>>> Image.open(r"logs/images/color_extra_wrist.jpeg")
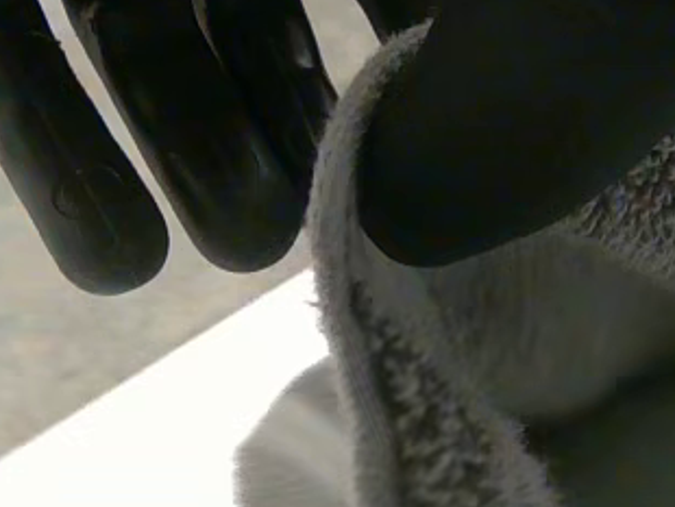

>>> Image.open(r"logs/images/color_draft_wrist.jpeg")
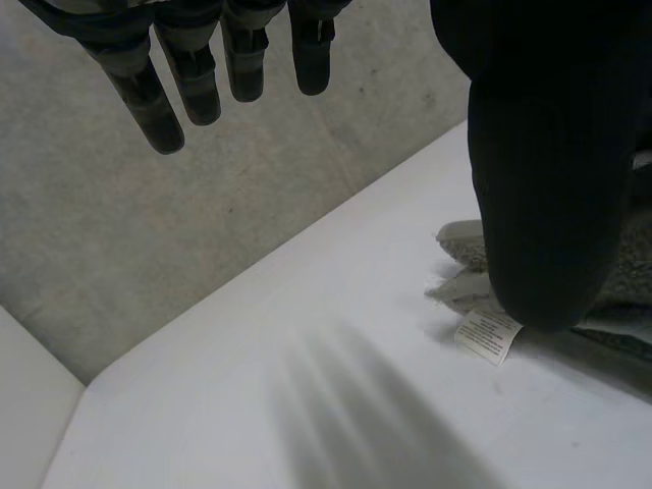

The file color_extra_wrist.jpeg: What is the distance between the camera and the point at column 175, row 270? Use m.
approx. 0.704 m
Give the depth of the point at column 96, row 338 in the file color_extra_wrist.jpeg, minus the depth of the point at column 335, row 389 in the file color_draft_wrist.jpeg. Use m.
0.311 m
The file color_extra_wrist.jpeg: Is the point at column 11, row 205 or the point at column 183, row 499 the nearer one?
the point at column 183, row 499
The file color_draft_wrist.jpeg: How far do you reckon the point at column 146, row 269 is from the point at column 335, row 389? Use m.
approx. 0.418 m
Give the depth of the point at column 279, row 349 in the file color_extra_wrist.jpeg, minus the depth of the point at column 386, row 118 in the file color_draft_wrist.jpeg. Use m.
-0.111 m
